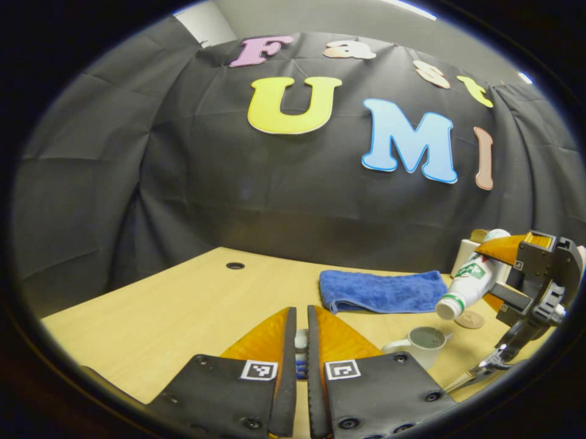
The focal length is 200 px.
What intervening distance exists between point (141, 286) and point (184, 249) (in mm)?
431

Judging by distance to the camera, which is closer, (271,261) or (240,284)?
(240,284)

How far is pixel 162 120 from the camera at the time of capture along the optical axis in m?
0.623

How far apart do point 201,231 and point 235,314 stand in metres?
0.534

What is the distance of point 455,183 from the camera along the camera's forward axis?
0.541 meters

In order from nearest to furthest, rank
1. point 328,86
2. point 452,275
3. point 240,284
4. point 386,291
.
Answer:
1. point 386,291
2. point 240,284
3. point 452,275
4. point 328,86

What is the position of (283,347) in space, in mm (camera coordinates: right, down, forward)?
(-5, 70, 74)

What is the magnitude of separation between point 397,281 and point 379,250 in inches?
7.62

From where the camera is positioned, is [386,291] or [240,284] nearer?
[386,291]

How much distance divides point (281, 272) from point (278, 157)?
454 millimetres

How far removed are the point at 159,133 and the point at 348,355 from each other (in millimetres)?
988

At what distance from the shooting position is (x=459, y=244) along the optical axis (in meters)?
0.558

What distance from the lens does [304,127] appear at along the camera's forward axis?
0.621m

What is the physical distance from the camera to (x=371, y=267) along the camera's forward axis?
0.655 m

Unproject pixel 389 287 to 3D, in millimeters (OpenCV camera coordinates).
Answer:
(252, 202, 432)

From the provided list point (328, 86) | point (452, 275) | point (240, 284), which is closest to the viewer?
point (240, 284)

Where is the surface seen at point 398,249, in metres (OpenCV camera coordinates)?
(0.387, 0.122, 0.624)

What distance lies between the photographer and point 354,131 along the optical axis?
24.20 inches

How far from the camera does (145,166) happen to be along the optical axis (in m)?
0.646

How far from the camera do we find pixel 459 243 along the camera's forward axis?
1.832 feet

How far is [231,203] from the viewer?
2.318ft

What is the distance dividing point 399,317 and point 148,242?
0.971m

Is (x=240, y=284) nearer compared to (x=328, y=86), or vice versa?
(x=240, y=284)
